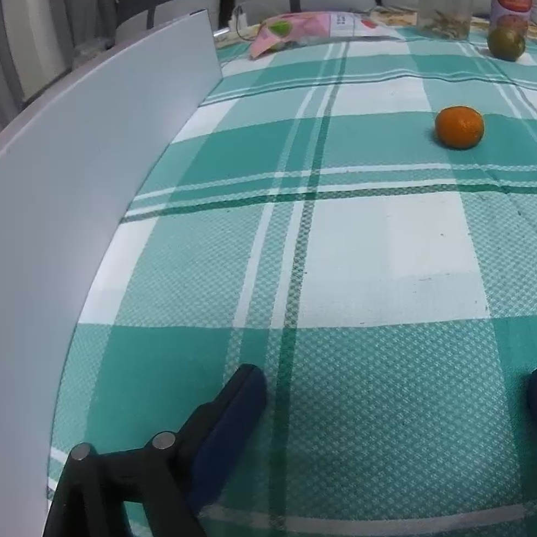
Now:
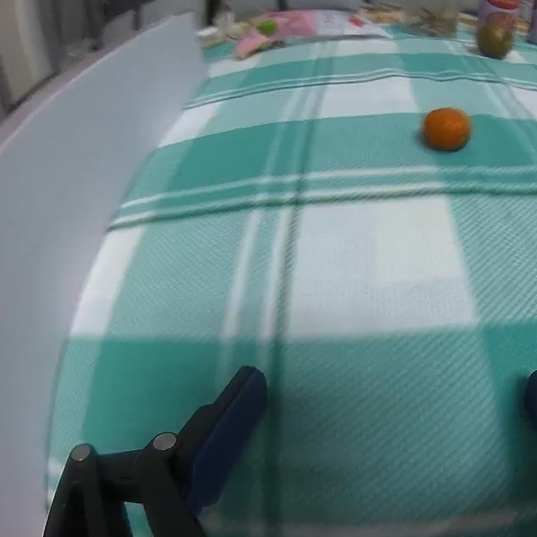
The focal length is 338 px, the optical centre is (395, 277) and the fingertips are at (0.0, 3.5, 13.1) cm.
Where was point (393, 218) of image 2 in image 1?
[405, 212]
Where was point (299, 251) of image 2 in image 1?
[311, 243]
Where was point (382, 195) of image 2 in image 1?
[394, 190]
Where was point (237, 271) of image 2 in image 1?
[249, 262]
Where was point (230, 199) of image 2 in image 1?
[243, 193]
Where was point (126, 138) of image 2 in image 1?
[140, 133]
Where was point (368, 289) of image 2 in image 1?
[379, 282]
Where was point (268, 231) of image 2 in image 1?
[281, 224]
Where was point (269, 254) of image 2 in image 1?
[280, 246]
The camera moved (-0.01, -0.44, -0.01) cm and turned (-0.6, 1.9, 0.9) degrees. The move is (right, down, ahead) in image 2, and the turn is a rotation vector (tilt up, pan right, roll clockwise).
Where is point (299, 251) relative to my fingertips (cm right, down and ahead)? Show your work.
Same point in image 1: (311, 243)
Lens distortion: small
Corrected for the turn = (311, 243) rotated by (0.6, -1.9, -0.9) degrees = (298, 241)
Parallax in y = 241 - 251 = -10 px
Pixels from centre = 241 - 277 = -36 px
Depth = (focal length · move down - pixels from centre · move ahead) / parallax = (338 · (-0.44) - (-36) · (-0.01)) / (-10) = (-148.72 - 0.36) / (-10) = -149.08 / (-10) = 14.9 cm
Right of the camera ≈ -4.4 cm
Down from the camera ≈ -1.2 cm
From the fingertips = (right, down, depth) - fingertips = (-4.4, -1.2, 14.9) - (0.0, 3.5, 13.1) = (-4.4, -4.7, 1.8) cm
Between the fingers? no
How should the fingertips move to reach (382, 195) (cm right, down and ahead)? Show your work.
Same point in image 1: (394, 190)
Lens distortion: small
Corrected for the turn = (394, 190) rotated by (0.6, -1.9, -0.9) degrees = (381, 186)
Parallax in y = 186 - 195 = -9 px, too small to triangulate
Depth by eye ≈ 17.4 cm
Right of the camera = (x - centre x) · depth / focal length = (382 - 395) · 17.4 / 338 = -0.7 cm
Down from the camera = (y - centre y) · depth / focal length = (195 - 277) · 17.4 / 338 = -4.2 cm
From the fingertips = (right, down, depth) - fingertips = (-0.7, -4.2, 17.4) - (0.0, 3.5, 13.1) = (-0.7, -7.7, 4.3) cm
Between the fingers? no
